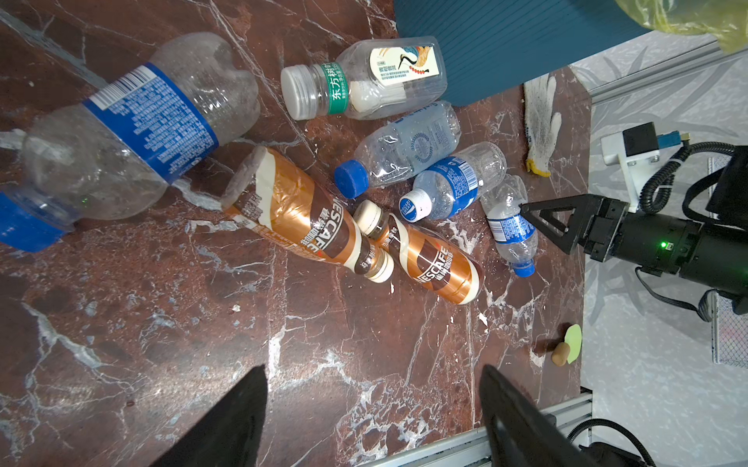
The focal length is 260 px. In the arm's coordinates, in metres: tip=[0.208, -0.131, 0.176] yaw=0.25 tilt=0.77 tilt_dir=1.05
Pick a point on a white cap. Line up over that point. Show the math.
White cap: pixel (417, 201)
Where the gripper would land: (261, 303)
Offset right in the image ≈ 0.142 m
Offset up in the image ≈ 0.092 m
Image right, in the arm's axes = (cos(yaw), sin(yaw)) = (cos(0.25), sin(0.25)) = (0.969, 0.247)
Image up, in the arm's axes = (-sin(yaw), cos(yaw)) = (-0.247, 0.969)
Move = offset right × image right + offset up × image up = 0.142 × (0.969, 0.247) + 0.092 × (-0.247, 0.969) = (0.115, 0.124) m
Target = tip + move = (0.208, -0.131) + (0.115, 0.124) = (0.323, -0.007) m
Length of the move = √(0.115² + 0.124²) = 0.169 m
Lined up already (within 0.02 m)? 0.169 ≥ 0.02, so no
